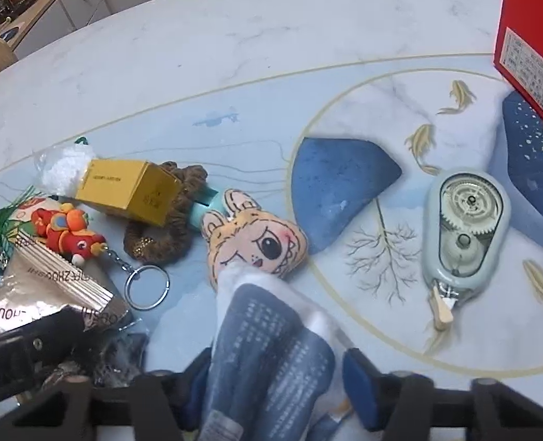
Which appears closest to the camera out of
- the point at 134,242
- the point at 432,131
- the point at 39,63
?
the point at 134,242

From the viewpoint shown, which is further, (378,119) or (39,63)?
(39,63)

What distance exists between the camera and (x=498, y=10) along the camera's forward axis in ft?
1.16

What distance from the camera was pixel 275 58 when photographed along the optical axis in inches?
13.31

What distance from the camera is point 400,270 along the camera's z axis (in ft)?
0.66

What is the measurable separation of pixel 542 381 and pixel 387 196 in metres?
0.14

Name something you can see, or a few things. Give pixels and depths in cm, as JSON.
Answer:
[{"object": "plush face charm", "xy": [255, 239], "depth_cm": 19.4}, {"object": "blue-and-white tissue pack", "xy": [271, 358], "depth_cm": 11.8}, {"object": "correction tape dispenser", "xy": [466, 224], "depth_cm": 19.2}]

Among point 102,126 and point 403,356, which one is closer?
point 403,356

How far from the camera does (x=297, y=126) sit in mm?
278

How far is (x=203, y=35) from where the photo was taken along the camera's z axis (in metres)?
0.40

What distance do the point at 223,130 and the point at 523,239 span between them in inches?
8.80

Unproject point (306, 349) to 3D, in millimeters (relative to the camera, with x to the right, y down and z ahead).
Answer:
(12, 44, 127)

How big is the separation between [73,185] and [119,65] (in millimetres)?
208

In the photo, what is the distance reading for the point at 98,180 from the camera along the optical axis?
232 millimetres

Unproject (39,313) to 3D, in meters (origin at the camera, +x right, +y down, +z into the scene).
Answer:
(-0.125, 0.046, 0.177)

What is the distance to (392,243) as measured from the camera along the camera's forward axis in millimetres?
210

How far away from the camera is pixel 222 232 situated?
0.20 m

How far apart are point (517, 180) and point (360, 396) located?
197mm
